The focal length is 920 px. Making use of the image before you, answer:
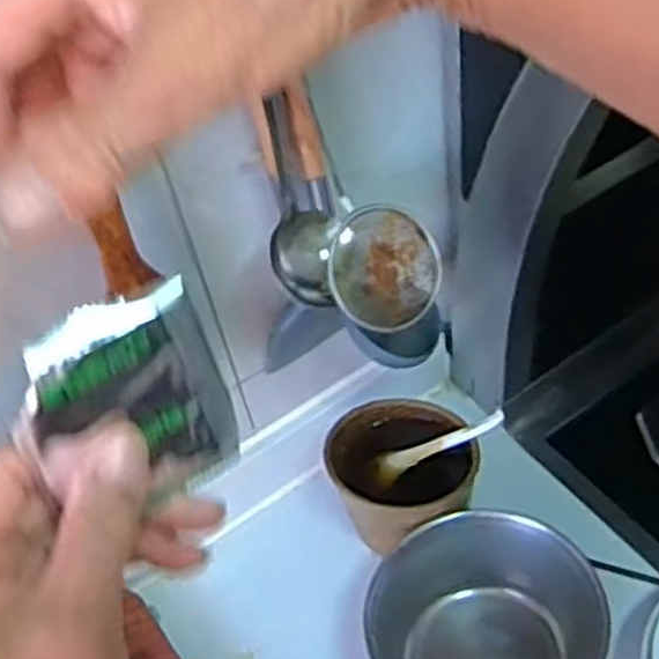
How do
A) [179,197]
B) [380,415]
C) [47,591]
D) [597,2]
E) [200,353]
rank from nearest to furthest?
[597,2] < [47,591] < [200,353] < [179,197] < [380,415]

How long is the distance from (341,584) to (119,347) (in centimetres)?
57.8

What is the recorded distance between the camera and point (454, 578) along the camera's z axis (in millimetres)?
742

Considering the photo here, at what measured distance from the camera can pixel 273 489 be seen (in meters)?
0.896

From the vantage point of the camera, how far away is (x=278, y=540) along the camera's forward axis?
84.4 cm

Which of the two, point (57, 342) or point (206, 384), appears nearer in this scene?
point (57, 342)

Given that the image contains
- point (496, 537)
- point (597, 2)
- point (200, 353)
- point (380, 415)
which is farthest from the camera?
point (380, 415)

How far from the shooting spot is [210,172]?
63.7cm

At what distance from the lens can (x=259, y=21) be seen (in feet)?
0.734

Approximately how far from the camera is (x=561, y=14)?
9.02 inches

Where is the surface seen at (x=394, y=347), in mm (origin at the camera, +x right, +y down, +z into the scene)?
(52, 15, 732)

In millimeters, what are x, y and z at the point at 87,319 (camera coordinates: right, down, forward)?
(-71, -2, 279)

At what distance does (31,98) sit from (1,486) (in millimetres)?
118

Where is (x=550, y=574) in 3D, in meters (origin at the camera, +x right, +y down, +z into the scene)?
(0.178, 0.197, 0.720)

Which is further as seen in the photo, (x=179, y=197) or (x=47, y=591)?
(x=179, y=197)

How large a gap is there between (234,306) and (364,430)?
169 mm

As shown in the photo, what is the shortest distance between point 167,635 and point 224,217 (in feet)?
1.220

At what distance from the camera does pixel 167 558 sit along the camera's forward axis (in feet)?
1.044

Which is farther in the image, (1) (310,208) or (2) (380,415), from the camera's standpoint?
(2) (380,415)

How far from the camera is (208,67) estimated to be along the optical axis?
22.8 centimetres

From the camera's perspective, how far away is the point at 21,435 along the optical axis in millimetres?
283

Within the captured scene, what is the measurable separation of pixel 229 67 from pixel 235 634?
2.099 feet
